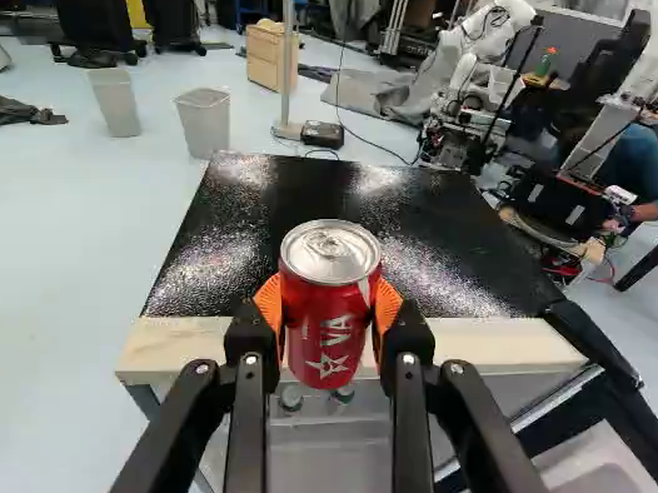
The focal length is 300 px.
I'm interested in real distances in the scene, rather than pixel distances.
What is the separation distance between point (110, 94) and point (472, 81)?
2.602m

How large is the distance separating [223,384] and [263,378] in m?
0.017

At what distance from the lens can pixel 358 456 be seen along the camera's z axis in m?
0.781

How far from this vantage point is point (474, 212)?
0.477 metres

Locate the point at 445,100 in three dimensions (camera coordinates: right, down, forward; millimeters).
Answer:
(860, -1072, 2148)

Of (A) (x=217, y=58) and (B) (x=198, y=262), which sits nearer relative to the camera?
(B) (x=198, y=262)

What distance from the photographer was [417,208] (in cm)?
46.4

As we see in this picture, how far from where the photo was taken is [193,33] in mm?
3878

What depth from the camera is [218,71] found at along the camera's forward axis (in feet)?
11.914

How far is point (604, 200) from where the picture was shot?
3.509 ft

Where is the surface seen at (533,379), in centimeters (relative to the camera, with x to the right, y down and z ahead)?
(23.7, 15.4, 34.4)

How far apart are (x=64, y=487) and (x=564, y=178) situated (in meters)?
1.881

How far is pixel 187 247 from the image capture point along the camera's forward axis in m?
0.346

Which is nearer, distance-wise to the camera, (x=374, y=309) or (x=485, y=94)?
(x=374, y=309)

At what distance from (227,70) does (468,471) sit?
14.774 feet

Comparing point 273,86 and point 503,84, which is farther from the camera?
point 273,86

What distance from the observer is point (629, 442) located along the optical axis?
268mm
